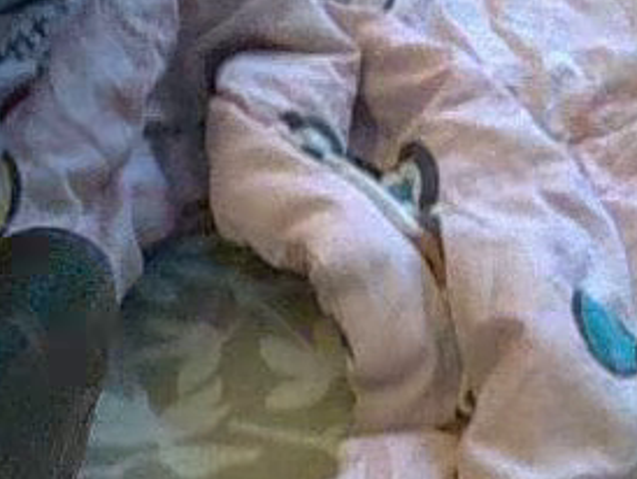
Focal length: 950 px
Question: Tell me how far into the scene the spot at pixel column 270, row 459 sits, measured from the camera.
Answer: 402 mm

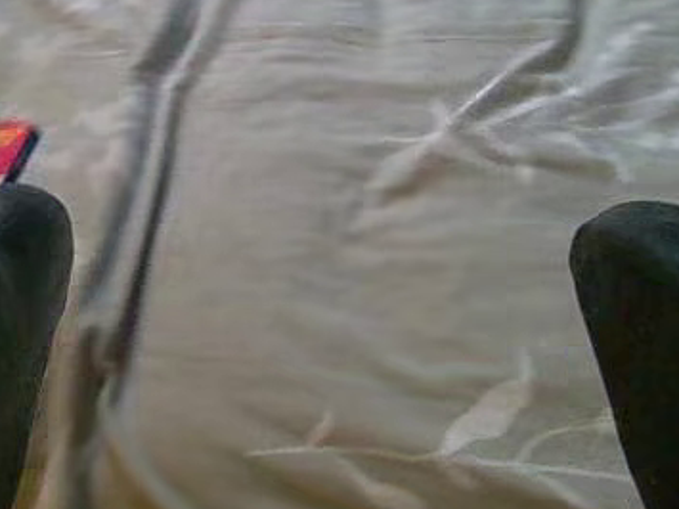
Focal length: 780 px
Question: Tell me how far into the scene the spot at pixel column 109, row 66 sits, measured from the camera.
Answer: 574 mm

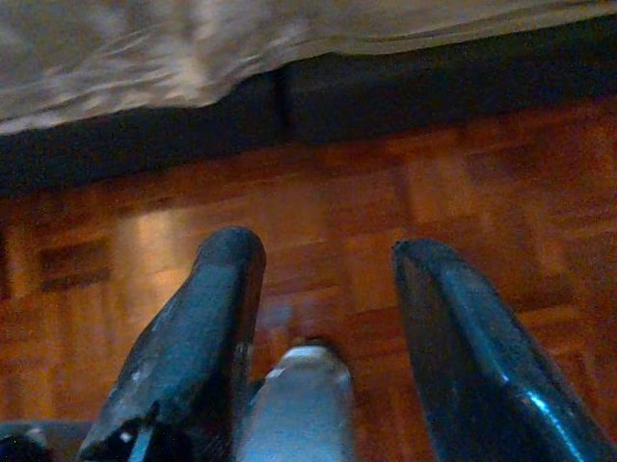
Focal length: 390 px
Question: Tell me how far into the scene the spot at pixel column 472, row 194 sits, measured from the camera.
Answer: 693 mm

